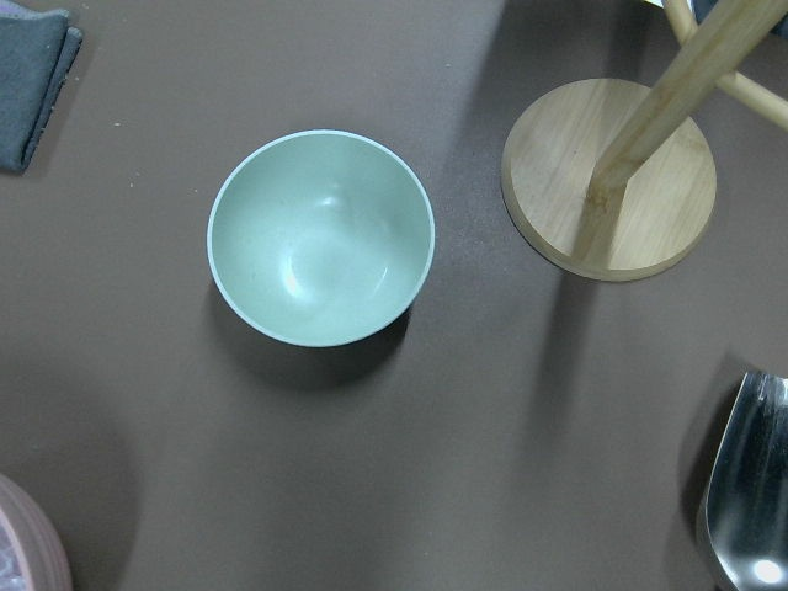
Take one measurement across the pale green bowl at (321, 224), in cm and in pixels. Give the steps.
Actual size ≈ 13.3 cm
Opposite edges: (207, 238), (434, 238)
Apparent size = 434 - 207 = 227 px
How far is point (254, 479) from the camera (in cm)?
35.7
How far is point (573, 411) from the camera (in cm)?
36.8
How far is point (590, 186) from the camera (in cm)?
39.2
